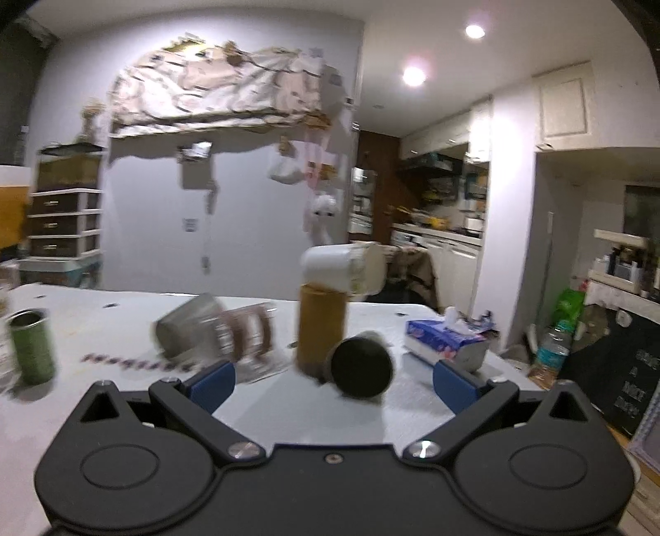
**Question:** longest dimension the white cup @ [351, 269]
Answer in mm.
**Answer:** around 106 millimeters

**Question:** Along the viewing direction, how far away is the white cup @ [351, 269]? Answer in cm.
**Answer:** 35 centimeters, roughly.

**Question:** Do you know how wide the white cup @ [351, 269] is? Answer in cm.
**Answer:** It measures about 6 centimeters.

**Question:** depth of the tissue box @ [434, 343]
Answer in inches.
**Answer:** It's 18 inches away.

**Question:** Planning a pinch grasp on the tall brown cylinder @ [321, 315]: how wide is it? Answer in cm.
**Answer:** I'd say 6 centimeters.

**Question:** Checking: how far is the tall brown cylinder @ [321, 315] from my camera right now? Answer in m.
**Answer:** Looks like 0.39 meters.

